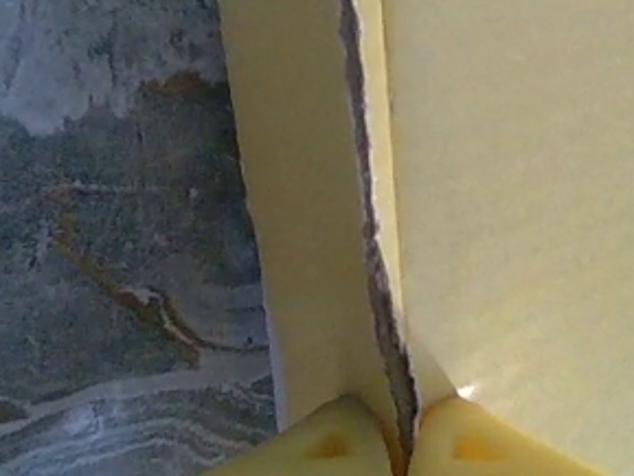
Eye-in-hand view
Q: I'm trying to figure out if pixel (77,452) or pixel (453,439) is closer to the camera. Which? Answer in JSON.
A: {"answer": "pixel (453,439)"}
Q: Less than 200 mm between the lens and pixel (461,205)? Answer in JSON.
A: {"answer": true}
Q: What's the distance from my viewpoint to pixel (60,170)? (Unit: millimetres) Answer in JSON.
A: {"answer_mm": 93}
Q: How far back from the lens is pixel (365,97)? (Unit: millimetres) Answer in JSON.
A: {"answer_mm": 75}
Q: How far away from the viewer does pixel (542,463) sit? (Unit: millimetres) Answer in JSON.
A: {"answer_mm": 77}
Q: Between pixel (60,170) and pixel (542,463), how far is it? (Unit: millimetres) Answer in JSON.
A: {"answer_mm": 56}
Q: How far does the camera sit from pixel (459,180)? (Unit: millimetres) Answer in JSON.
A: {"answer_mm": 84}
Q: How distant is pixel (461,205) from pixel (365,97)? (Unit: millimetres) Answer in JSON.
A: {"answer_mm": 17}
